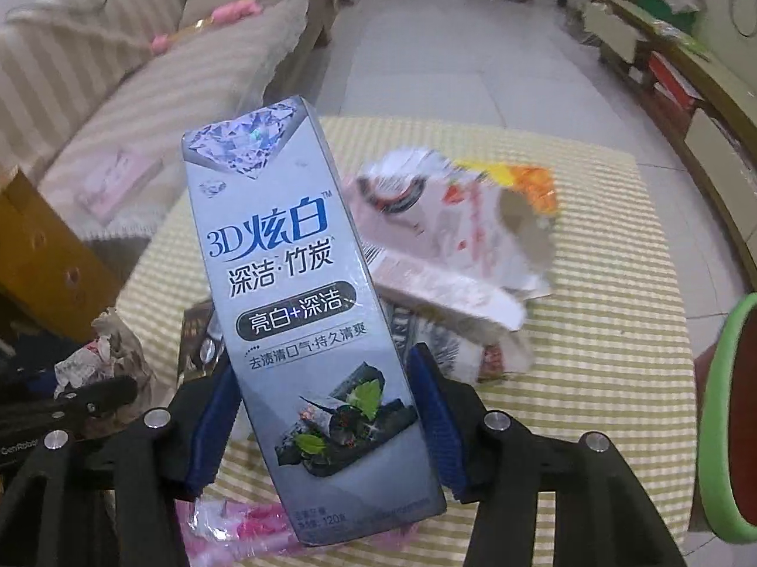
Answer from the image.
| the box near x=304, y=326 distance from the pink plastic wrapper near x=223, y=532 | 17 cm |
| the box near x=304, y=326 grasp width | 5 cm |
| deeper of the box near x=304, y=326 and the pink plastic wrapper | The pink plastic wrapper |
